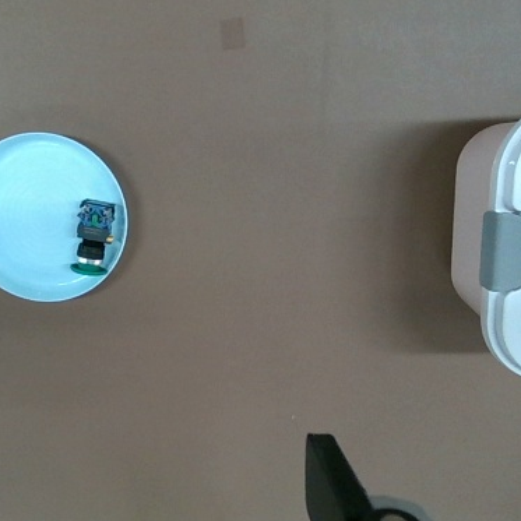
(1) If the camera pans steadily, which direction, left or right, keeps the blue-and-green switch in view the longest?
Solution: Left
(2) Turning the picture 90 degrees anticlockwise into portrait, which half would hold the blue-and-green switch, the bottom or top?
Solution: Bottom
